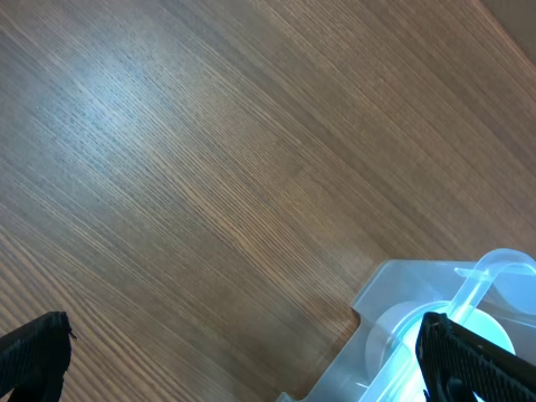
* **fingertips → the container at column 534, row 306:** 27.4 cm
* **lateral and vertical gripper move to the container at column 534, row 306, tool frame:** right: 21.2 cm, down: 11.2 cm
